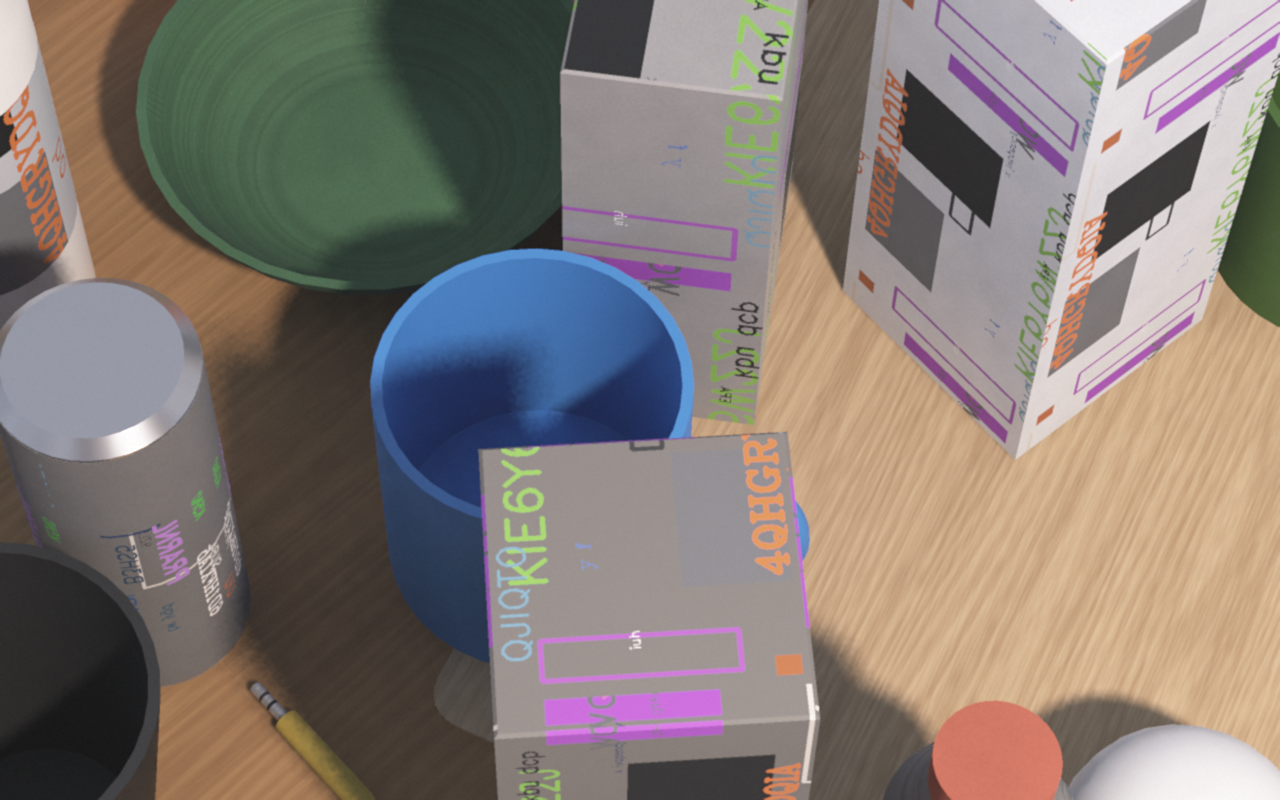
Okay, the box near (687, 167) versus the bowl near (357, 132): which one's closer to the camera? The box.
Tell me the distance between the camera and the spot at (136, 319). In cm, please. 77.1 cm.
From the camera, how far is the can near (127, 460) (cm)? 75.8 cm.
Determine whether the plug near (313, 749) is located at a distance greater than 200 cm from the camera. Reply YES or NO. NO.
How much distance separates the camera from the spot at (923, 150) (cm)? 84.4 cm.
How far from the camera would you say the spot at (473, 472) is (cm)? 89.8 cm.
